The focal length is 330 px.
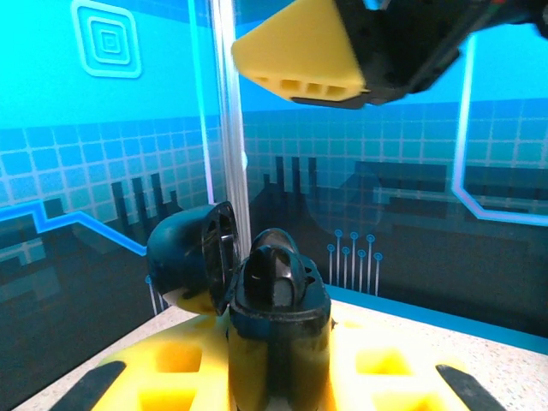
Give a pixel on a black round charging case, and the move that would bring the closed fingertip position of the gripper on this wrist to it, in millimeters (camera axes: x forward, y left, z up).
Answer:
(278, 333), offset (-35, 0, 12)

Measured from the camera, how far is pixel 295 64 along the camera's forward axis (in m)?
0.154

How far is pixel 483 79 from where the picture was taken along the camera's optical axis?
54.0cm

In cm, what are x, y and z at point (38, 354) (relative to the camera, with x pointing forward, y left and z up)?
(51.8, 36.9, -23.5)

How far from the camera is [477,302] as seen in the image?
63.4 cm

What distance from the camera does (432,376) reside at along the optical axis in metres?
0.059

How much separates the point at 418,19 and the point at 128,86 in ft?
1.929

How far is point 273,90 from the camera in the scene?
0.542 ft

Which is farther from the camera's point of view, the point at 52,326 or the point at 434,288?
the point at 434,288

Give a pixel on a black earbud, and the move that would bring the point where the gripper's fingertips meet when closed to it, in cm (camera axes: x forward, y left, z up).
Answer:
[275, 275], offset (-3.1, 0.1, 2.1)

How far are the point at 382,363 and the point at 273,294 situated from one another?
0.028 meters

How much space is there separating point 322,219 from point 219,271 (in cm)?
70.9

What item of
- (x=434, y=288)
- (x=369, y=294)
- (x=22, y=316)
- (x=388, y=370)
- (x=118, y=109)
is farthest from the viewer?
(x=369, y=294)

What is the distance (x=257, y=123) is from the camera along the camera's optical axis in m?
0.796

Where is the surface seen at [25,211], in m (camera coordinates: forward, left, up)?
(0.487, 0.367, -0.010)

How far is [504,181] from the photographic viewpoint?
1.841ft

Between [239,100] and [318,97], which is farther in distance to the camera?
[239,100]

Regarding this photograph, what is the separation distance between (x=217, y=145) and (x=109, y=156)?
0.281 meters

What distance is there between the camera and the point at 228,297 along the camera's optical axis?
7.6 centimetres
